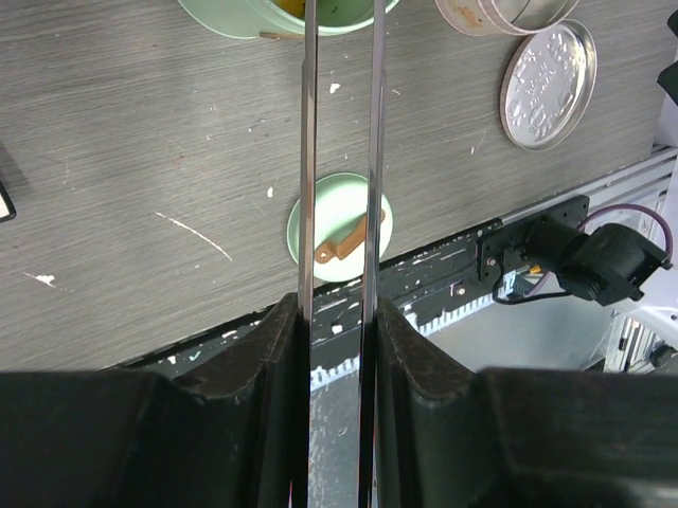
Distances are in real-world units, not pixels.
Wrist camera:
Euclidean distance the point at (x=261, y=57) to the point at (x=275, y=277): 19.9 cm
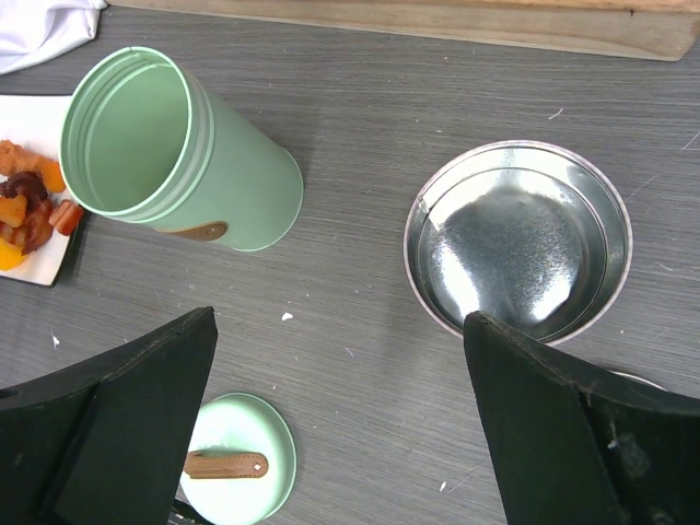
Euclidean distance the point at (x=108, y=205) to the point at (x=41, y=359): 28.9 cm
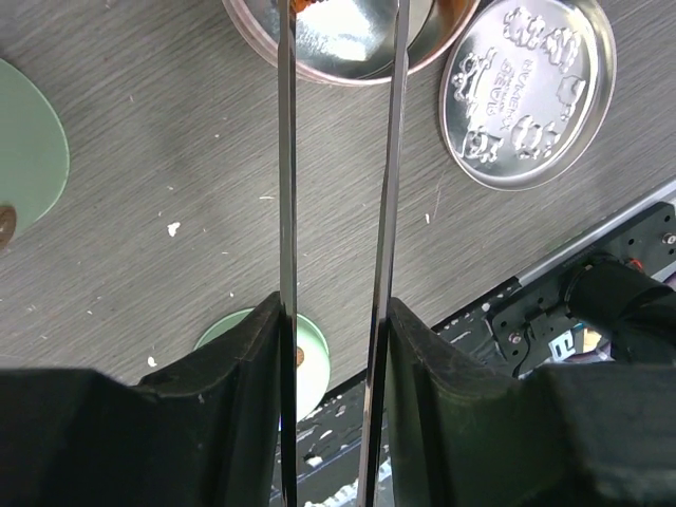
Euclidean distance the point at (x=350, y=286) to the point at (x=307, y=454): 17.5 cm
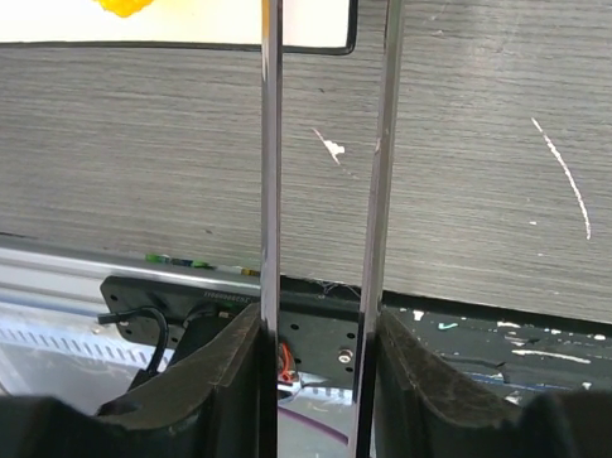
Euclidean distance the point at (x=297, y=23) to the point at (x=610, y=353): 27.7 cm
